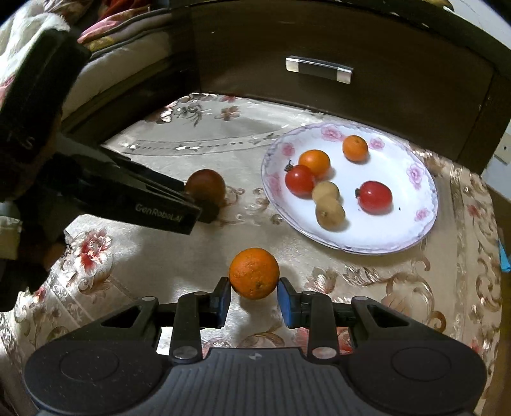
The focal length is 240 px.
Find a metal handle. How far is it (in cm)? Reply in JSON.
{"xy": [338, 72], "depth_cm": 24.0}
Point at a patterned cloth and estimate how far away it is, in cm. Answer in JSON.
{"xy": [444, 282], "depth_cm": 16.5}
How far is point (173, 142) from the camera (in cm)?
31.0
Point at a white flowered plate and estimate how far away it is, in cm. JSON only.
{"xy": [392, 165], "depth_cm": 23.7}
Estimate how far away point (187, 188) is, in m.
0.214
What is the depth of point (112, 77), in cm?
27.5
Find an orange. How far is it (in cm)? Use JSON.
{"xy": [254, 272], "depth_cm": 12.9}
